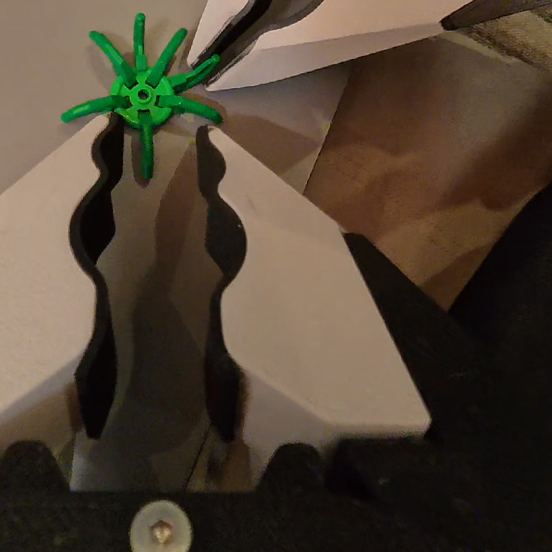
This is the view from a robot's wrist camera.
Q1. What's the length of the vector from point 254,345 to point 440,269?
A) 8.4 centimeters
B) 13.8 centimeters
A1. B

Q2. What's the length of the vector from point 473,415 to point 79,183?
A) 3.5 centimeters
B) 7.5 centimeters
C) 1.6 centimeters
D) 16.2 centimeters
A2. B

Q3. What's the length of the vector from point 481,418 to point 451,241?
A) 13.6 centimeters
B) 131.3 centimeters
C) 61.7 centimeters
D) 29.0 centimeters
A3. A

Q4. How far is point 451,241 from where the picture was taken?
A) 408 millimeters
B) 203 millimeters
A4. B

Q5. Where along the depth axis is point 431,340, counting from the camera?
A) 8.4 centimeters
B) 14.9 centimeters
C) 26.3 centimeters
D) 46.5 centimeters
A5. A

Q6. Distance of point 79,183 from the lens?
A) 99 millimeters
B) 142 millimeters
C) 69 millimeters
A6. A

